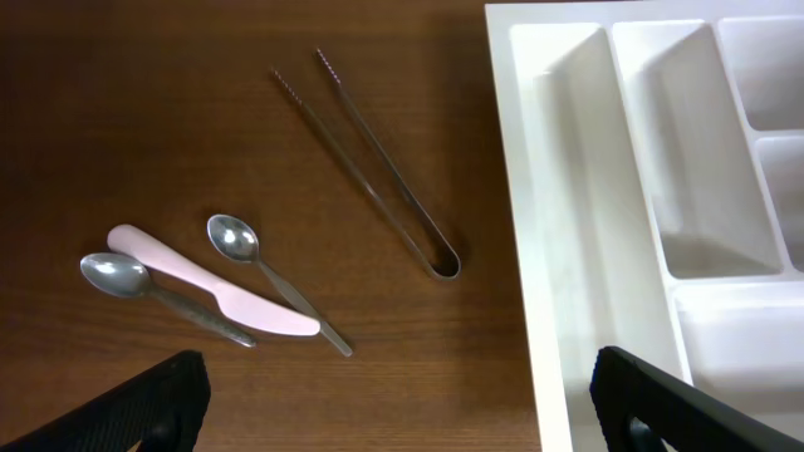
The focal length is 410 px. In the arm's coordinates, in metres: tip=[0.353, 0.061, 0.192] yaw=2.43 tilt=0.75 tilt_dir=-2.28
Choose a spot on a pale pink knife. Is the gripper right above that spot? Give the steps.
Pale pink knife: pixel (249, 309)
Where the gripper would land: (401, 357)
Gap right in the picture: about -0.109 m
Gap up in the picture: about 0.031 m
Picture right, in the arm's axes = (cos(yaw), sin(yaw)) = (cos(2.43), sin(2.43)) = (-0.757, 0.653)
Picture up, in the arm's axes = (-sin(yaw), cos(yaw)) = (-0.653, -0.757)
Move = gap right * picture right + gap up * picture up = -0.109 * (-0.757, 0.653) + 0.031 * (-0.653, -0.757) = (0.062, -0.095) m
Goal = tip + move = (0.353, 0.061) + (0.062, -0.095) = (0.415, -0.034) m
Length of the move = sqrt(0.062^2 + (-0.095)^2) = 0.113 m
Lined up (within 0.02 m)? 0.113 >= 0.02, so no
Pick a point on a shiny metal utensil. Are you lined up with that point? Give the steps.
Shiny metal utensil: pixel (445, 270)
Where the gripper would land: (401, 357)
Gap right in the picture: about 0.032 m
Gap up in the picture: about 0.062 m
Picture right, in the arm's axes = (cos(yaw), sin(yaw)) = (cos(2.43), sin(2.43)) = (-0.757, 0.653)
Picture up, in the arm's axes = (-sin(yaw), cos(yaw)) = (-0.653, -0.757)
Move = gap right * picture right + gap up * picture up = 0.032 * (-0.757, 0.653) + 0.062 * (-0.653, -0.757) = (-0.065, -0.026) m
Goal = tip + move = (0.353, 0.061) + (-0.065, -0.026) = (0.288, 0.035) m
Length of the move = sqrt((-0.065)^2 + (-0.026)^2) = 0.070 m
Lined up (within 0.02 m)? 0.070 >= 0.02, so no
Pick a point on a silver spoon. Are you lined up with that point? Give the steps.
Silver spoon: pixel (113, 270)
Where the gripper would land: (401, 357)
Gap right in the picture: about -0.202 m
Gap up in the picture: about 0.055 m
Picture right, in the arm's axes = (cos(yaw), sin(yaw)) = (cos(2.43), sin(2.43)) = (-0.757, 0.653)
Picture up, in the arm's axes = (-sin(yaw), cos(yaw)) = (-0.653, -0.757)
Move = gap right * picture right + gap up * picture up = -0.202 * (-0.757, 0.653) + 0.055 * (-0.653, -0.757) = (0.117, -0.174) m
Goal = tip + move = (0.353, 0.061) + (0.117, -0.174) = (0.470, -0.113) m
Length of the move = sqrt(0.117^2 + (-0.174)^2) = 0.210 m
Lined up (within 0.02 m)? 0.210 >= 0.02, so no
